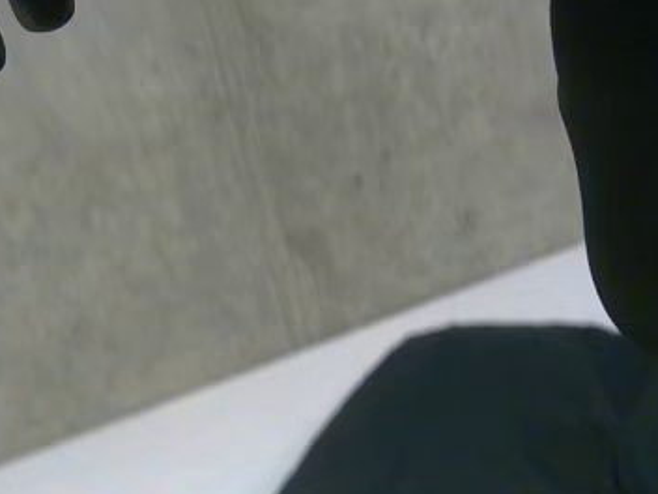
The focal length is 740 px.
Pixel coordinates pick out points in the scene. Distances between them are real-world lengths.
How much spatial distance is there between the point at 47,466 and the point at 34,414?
5.2cm

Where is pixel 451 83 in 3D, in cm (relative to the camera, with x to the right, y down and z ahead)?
(12.5, -16.9, 77.1)

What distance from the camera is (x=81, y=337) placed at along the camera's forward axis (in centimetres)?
67.0

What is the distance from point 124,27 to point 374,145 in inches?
10.65

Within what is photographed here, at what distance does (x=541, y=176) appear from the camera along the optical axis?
0.835m

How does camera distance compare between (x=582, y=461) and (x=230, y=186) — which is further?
(x=230, y=186)

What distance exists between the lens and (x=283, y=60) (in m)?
0.699

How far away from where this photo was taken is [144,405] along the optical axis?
0.703 meters

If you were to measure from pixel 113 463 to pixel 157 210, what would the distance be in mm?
231

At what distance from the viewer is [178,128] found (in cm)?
67.2

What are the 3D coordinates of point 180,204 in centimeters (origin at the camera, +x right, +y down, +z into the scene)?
(-14.1, -4.0, 68.5)

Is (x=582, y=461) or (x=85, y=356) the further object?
(x=85, y=356)

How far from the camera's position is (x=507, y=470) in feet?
1.489

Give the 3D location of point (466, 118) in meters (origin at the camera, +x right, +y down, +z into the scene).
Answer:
(0.143, -0.135, 0.785)

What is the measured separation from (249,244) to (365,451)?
0.291m

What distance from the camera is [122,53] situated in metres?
0.641

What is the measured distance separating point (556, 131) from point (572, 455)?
1.527 feet

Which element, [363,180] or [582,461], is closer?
[582,461]

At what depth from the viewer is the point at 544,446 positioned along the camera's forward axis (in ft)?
1.540

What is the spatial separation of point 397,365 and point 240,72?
0.309m

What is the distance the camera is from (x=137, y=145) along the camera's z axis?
660mm
